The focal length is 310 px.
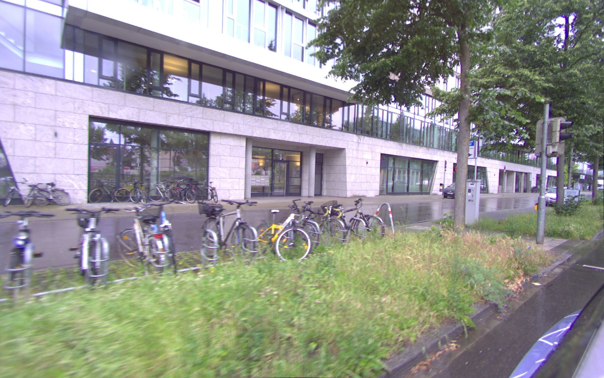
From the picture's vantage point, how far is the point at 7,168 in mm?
11639

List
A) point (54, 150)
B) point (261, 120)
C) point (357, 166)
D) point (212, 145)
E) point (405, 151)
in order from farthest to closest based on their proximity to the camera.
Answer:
point (405, 151), point (357, 166), point (261, 120), point (212, 145), point (54, 150)

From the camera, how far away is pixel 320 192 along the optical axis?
1006 inches

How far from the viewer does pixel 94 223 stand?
4.04 m

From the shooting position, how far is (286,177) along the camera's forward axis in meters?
23.0

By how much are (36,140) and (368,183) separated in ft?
68.0

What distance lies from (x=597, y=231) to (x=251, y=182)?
16564 mm

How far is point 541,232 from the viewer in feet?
26.3

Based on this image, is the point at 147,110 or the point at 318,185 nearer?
the point at 147,110

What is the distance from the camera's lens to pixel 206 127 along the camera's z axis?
16453 mm

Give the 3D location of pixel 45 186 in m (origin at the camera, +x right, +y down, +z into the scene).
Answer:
(-9.94, 0.02, 12.28)

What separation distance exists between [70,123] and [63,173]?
200cm

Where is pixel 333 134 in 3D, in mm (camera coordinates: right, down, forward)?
(2583, -3561, 22593)

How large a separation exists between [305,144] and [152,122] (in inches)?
412

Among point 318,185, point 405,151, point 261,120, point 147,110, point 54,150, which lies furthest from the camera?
point 405,151

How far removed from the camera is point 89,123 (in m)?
14.5

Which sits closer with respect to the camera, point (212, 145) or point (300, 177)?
point (212, 145)

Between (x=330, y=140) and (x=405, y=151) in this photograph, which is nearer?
(x=330, y=140)

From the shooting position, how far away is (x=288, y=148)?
22.8 m

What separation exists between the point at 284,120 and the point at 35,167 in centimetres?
1275

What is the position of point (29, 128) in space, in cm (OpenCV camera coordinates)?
(-1025, -207, 1193)

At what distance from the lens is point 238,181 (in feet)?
59.5

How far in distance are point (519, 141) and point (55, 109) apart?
1837cm
